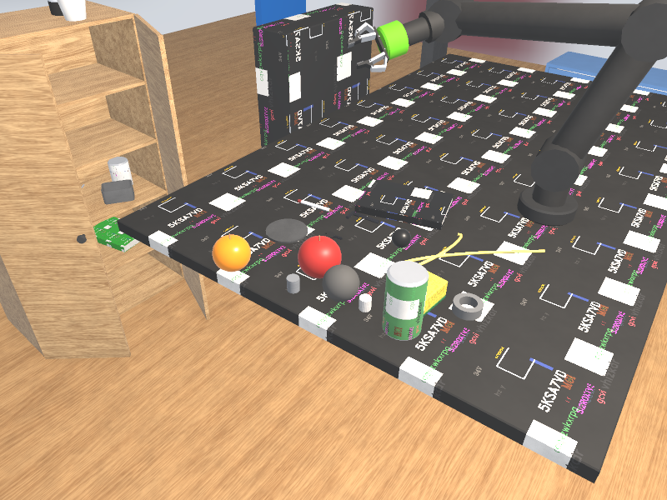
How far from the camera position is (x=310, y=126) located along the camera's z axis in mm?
1622

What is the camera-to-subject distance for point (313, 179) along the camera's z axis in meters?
1.35

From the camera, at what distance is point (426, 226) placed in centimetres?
117.3

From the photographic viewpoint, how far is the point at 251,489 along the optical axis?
5.130 feet

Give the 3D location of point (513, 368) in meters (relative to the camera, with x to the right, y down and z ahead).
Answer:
(0.282, 0.186, 0.845)

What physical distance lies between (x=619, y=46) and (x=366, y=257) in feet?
1.99

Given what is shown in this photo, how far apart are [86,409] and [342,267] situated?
1.29 m

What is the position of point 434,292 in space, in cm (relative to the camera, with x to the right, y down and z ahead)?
(17.6, 7.3, 93.5)

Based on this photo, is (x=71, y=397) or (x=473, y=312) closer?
(x=473, y=312)

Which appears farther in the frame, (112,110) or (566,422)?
(112,110)

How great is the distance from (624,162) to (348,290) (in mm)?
964

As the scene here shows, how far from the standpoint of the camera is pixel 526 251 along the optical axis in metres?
1.09

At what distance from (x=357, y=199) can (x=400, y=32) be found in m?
0.40

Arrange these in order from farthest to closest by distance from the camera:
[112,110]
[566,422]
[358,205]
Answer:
1. [112,110]
2. [358,205]
3. [566,422]

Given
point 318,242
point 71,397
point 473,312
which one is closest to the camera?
point 473,312

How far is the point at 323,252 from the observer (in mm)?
977

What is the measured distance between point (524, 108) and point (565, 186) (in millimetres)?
727

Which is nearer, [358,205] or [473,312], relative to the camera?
[473,312]

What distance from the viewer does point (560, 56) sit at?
2.56 m

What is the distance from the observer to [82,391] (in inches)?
72.76

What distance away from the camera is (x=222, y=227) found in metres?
1.16

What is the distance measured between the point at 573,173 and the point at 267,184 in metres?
0.69

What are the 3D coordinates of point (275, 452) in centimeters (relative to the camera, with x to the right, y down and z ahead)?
(-17.9, 62.5, 166.4)
